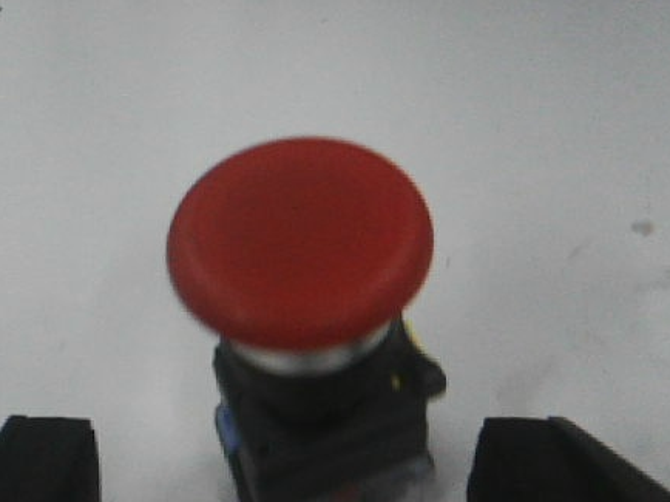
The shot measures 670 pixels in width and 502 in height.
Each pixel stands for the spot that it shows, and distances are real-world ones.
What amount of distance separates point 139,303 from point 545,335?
94 mm

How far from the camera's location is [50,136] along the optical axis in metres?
0.235

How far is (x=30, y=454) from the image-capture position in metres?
0.096

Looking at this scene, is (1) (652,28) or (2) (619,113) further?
(1) (652,28)

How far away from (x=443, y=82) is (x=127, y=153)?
10.0 centimetres

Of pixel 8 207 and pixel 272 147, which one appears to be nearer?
pixel 272 147

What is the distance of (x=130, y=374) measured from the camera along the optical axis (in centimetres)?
16.8

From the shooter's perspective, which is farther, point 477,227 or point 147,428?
point 477,227

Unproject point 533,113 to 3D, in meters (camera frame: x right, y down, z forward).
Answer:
(0.058, -0.040, 0.228)

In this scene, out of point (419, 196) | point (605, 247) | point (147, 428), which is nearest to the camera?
point (419, 196)

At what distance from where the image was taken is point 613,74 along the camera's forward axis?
239 millimetres

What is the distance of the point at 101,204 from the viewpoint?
0.210 metres

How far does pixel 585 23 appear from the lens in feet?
0.857

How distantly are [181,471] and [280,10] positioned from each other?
18.6 centimetres

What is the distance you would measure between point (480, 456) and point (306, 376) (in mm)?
29

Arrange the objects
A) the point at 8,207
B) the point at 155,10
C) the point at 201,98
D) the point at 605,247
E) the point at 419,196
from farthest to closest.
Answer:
the point at 155,10 → the point at 201,98 → the point at 8,207 → the point at 605,247 → the point at 419,196

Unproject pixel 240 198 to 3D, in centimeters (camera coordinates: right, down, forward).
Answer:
(-1.2, -0.7, 9.9)

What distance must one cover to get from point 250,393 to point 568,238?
10.6cm

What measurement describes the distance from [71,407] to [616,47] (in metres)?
0.197

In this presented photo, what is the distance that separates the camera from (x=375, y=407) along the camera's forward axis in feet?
0.392

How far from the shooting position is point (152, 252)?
0.640ft

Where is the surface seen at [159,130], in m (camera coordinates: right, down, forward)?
(-0.054, -0.037, 0.233)

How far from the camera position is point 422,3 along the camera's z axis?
0.913 feet
